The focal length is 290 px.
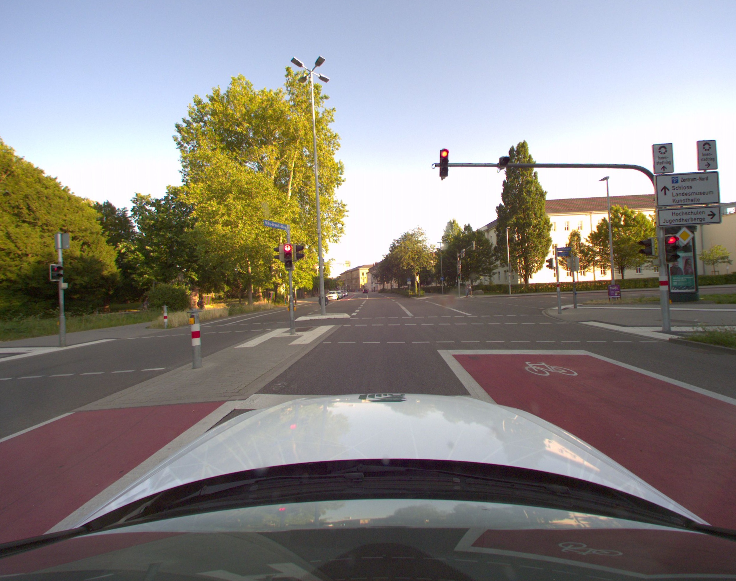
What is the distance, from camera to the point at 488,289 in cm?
4336

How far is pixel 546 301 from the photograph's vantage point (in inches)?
922

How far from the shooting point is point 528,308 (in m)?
18.3

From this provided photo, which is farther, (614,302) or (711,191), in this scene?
(614,302)

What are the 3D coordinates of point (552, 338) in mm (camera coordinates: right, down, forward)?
(5485, 1393, 8283)

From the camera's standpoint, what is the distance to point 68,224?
28028 mm

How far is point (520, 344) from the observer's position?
7340 mm

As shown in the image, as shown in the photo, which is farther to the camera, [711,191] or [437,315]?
[437,315]

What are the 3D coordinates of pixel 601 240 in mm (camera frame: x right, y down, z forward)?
(33565, -7054, 39474)

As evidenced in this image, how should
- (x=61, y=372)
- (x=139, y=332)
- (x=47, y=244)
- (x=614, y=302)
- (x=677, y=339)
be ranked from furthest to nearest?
(x=47, y=244), (x=614, y=302), (x=139, y=332), (x=677, y=339), (x=61, y=372)

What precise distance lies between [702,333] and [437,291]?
45195mm

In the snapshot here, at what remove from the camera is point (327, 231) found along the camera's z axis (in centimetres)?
4072

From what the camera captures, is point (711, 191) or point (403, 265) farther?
point (403, 265)

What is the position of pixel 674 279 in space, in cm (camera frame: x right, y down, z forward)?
(1833, -67, 1634)

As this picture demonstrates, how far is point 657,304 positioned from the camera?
1610cm

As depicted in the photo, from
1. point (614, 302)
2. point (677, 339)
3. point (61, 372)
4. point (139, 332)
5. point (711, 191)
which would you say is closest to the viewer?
point (61, 372)

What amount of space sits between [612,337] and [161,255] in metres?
48.9

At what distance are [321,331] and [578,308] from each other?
15.7 metres

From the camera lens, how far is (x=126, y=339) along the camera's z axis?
42.2 feet

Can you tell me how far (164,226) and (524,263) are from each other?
53941 millimetres

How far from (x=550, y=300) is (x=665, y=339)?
59.5 feet

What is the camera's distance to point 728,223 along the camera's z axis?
4490 cm

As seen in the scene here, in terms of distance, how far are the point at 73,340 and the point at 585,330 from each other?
815 inches
